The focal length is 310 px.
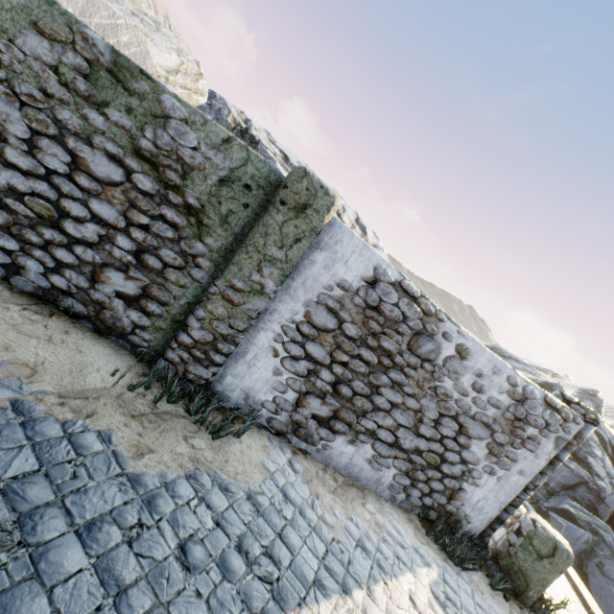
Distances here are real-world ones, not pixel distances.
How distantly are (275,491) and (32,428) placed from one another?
246cm

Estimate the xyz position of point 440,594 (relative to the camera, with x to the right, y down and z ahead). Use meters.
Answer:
(1.71, 3.66, 3.91)

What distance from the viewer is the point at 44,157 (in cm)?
343

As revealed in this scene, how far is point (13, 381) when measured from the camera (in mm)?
2684

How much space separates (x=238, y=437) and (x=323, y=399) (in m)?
1.30

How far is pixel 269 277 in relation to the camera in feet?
12.7

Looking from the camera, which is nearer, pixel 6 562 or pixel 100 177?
pixel 6 562

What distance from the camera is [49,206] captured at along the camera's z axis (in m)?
3.55

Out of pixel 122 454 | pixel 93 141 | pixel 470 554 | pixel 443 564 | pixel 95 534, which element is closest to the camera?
pixel 95 534

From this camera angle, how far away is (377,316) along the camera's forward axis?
170 inches

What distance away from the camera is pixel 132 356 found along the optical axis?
158 inches

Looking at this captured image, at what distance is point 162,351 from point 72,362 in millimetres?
999

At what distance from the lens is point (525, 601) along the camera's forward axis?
4.97m

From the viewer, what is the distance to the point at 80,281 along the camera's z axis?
12.4 ft

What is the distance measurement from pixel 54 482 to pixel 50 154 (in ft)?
11.1

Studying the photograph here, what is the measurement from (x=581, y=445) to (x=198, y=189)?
16028 mm

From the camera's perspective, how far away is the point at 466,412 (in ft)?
16.0

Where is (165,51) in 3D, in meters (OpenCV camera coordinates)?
(-3.16, -5.71, 6.85)

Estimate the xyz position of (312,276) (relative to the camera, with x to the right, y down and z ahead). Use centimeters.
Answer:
(7, -40, 407)

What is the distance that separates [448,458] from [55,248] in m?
6.36

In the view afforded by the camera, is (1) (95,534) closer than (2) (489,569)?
Yes

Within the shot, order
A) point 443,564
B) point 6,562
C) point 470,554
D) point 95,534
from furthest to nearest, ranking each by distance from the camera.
1. point 470,554
2. point 443,564
3. point 95,534
4. point 6,562

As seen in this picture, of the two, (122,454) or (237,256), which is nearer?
(122,454)
